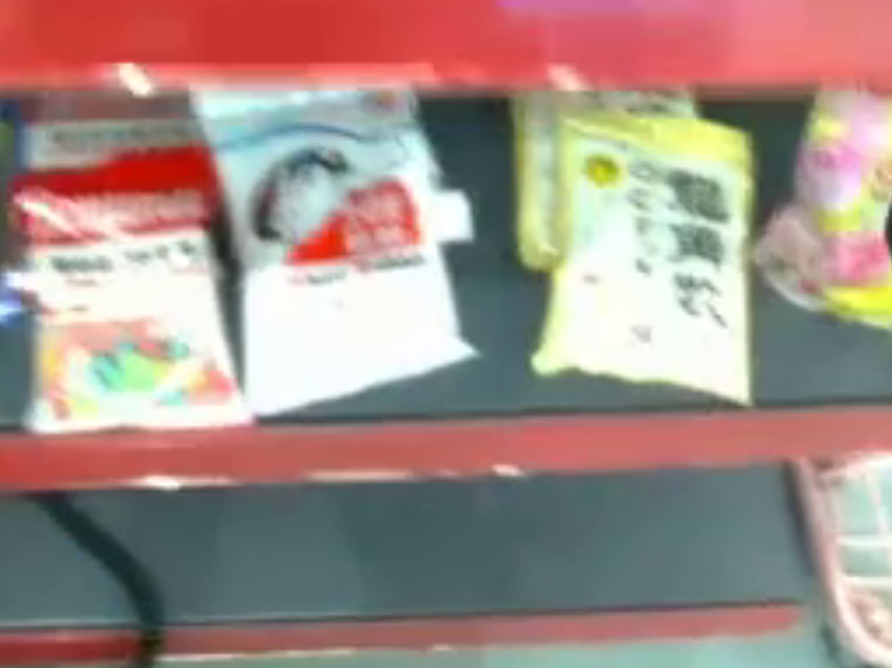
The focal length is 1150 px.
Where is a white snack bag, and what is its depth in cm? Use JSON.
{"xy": [323, 159], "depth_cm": 70.9}
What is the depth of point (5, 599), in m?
1.013
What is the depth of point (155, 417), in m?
0.676
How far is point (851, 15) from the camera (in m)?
0.337
